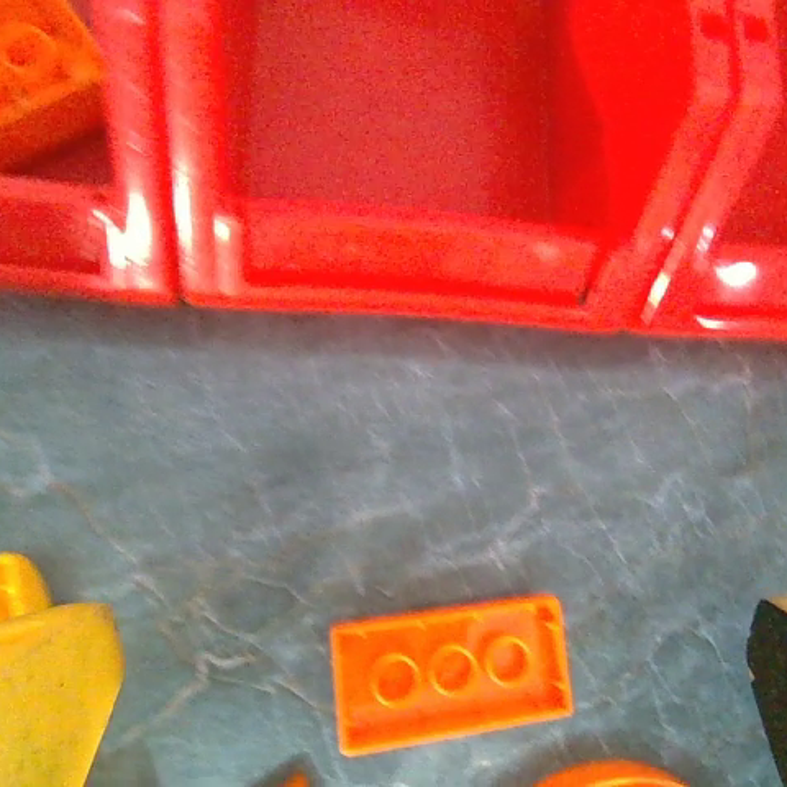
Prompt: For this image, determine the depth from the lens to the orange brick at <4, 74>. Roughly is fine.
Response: 16 centimetres

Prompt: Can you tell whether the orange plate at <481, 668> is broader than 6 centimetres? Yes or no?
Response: no

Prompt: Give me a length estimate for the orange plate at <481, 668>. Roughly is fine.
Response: 6 centimetres

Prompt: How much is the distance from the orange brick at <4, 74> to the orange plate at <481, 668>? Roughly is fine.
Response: 20 centimetres

